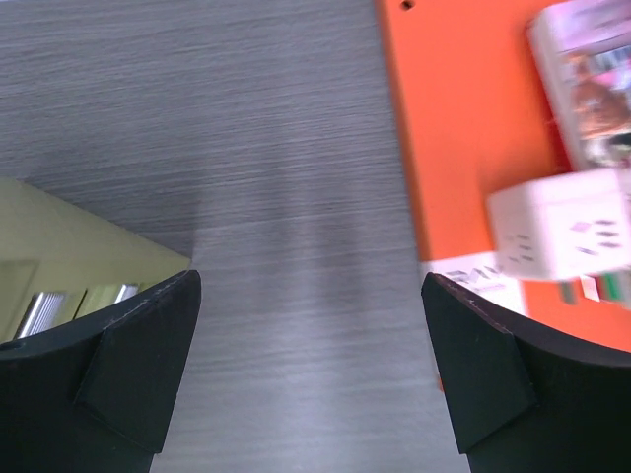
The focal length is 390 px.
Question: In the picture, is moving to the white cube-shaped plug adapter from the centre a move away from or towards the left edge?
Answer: away from

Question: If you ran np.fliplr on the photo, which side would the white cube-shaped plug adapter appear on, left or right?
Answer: left

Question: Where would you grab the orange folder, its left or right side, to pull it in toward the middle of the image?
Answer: left

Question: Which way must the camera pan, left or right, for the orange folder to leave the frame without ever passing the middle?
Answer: left

